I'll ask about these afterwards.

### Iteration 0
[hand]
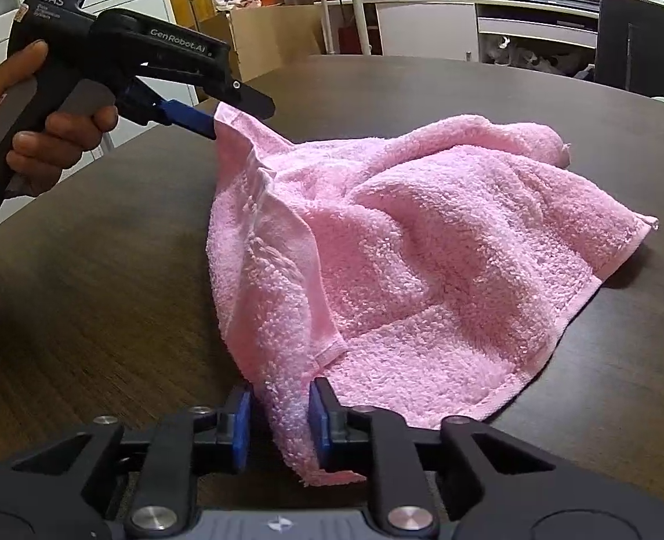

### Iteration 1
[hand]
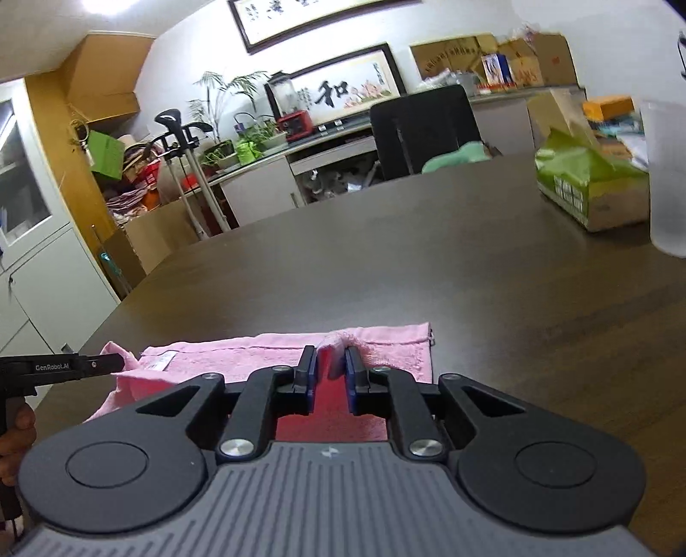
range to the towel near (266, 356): 25.0 centimeters
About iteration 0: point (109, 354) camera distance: 21.2 centimeters
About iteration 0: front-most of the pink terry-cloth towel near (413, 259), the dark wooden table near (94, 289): The pink terry-cloth towel
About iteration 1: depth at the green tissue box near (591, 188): 21.6 centimeters
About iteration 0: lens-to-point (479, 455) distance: 7.4 centimeters
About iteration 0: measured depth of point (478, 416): 15.6 centimeters
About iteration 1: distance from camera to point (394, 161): 124.9 centimeters
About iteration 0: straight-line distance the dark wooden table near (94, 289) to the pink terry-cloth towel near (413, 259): 21.2 centimeters
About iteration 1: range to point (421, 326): 22.5 centimeters
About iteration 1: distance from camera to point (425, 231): 36.0 centimeters
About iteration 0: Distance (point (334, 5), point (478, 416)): 185.8 centimeters
